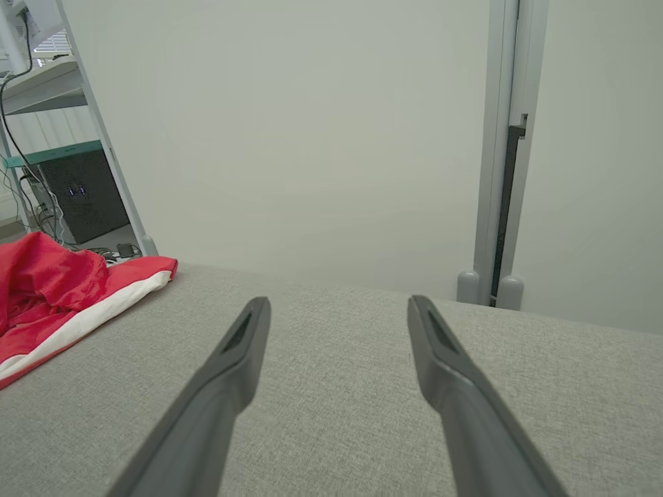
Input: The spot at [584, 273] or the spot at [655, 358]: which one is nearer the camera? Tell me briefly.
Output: I'd say the spot at [655, 358].
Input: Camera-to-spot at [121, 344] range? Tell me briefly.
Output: The depth is 30.0 cm.
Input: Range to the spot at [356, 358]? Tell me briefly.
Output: Roughly 24.7 cm from the viewpoint.
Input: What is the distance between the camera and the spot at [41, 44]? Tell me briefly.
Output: Estimated at 111.3 cm.
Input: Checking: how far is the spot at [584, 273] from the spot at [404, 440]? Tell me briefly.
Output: Roughly 49.0 cm in a straight line.
